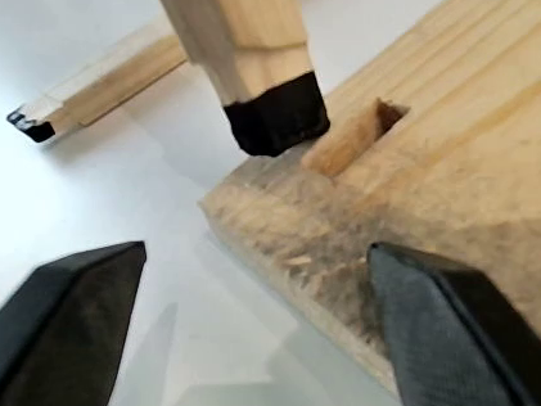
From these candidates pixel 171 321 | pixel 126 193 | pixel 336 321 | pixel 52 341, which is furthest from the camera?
pixel 126 193

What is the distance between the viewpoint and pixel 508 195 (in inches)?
4.17

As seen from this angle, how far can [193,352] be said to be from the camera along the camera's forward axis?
0.119 meters

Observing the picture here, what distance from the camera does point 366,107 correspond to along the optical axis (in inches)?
5.50

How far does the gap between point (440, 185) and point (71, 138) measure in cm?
20.9

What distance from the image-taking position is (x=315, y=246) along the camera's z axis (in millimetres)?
111

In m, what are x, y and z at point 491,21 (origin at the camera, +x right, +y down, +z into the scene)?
(0.081, -0.066, 0.156)

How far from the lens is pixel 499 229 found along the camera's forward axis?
101mm

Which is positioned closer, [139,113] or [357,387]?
[357,387]

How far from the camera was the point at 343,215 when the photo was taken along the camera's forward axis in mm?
115

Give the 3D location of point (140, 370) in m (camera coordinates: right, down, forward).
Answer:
(-0.042, 0.054, 0.119)

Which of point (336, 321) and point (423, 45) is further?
point (423, 45)

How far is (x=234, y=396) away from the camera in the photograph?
0.107 metres

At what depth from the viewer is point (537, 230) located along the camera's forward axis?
98 mm

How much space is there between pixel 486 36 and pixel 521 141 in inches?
2.16

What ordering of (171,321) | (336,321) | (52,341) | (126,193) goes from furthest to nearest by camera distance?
(126,193)
(171,321)
(336,321)
(52,341)

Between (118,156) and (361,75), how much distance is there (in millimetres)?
128

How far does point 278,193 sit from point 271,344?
0.155 feet

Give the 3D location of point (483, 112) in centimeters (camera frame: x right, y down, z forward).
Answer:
(6.4, -2.7, 12.7)

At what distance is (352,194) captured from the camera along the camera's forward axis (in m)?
0.119

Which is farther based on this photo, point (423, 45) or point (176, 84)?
point (176, 84)

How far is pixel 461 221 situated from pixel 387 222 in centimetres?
1.8

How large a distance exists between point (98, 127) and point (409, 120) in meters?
0.180
